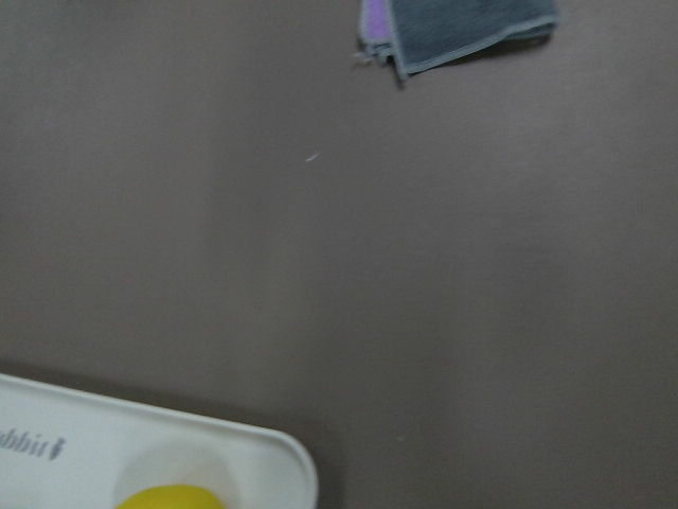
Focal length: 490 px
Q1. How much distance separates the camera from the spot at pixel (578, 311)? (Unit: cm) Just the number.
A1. 30.0

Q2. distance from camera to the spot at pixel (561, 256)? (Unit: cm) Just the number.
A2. 30.6

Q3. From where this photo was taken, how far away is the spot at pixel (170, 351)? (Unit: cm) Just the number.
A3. 34.6

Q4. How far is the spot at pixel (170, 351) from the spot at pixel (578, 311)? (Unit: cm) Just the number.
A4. 27.2

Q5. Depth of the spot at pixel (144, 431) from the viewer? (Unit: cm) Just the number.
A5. 33.9

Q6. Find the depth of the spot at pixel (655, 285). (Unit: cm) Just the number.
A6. 29.4

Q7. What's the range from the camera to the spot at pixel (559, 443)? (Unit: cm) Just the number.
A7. 29.1

